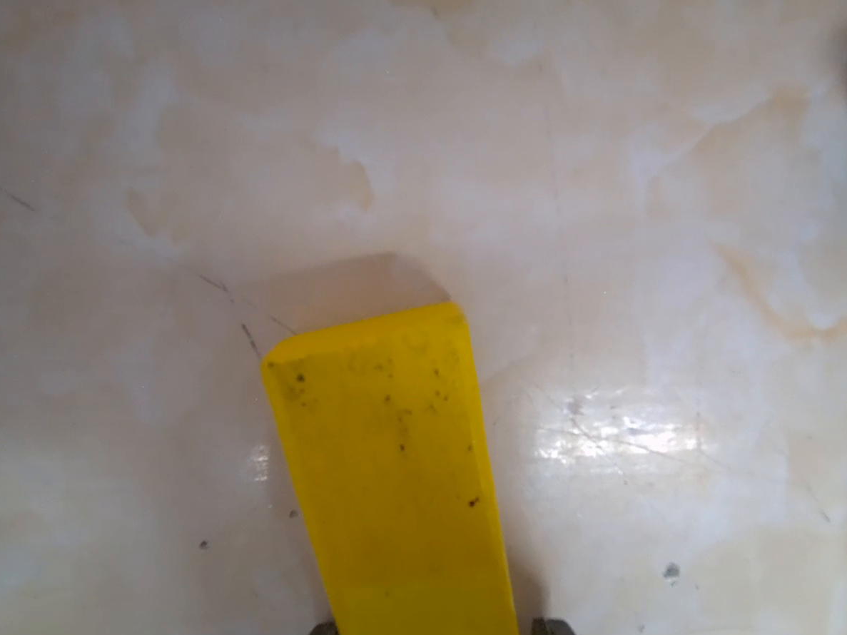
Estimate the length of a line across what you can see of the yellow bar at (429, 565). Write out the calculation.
Physical size ≈ 2.9 cm
Endpoints: (326, 591), (505, 547)
Size in the image = √((505 - 326)² + (591 - 547)²) = 184 px
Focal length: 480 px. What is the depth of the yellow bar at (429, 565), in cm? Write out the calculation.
Depth = focal length × physical size / size in the image = 480 × 2.9 / 184 = 7.6 cm
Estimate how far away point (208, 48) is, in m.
0.07
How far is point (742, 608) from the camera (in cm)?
10.2
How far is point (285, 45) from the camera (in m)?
0.07
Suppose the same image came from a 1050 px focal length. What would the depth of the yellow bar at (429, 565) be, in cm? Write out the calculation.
Depth = focal length × physical size / size in the image = 1050 × 2.9 / 184 = 16.5 cm
